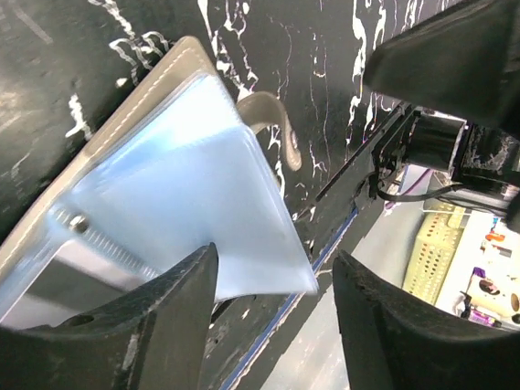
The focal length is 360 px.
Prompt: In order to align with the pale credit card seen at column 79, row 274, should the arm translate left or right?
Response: Confirmed: left.

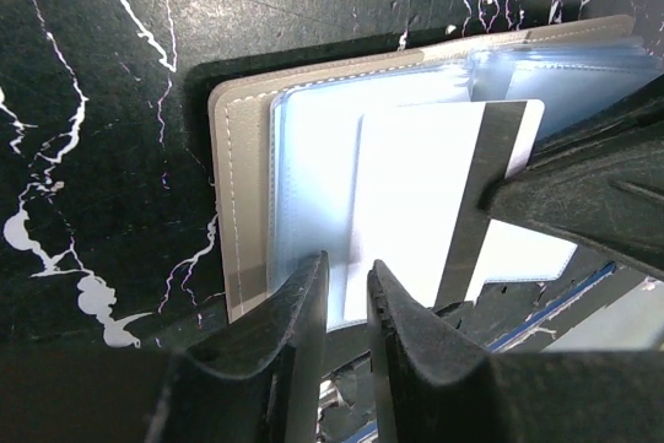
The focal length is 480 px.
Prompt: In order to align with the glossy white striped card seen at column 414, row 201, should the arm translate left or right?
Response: Confirmed: right.

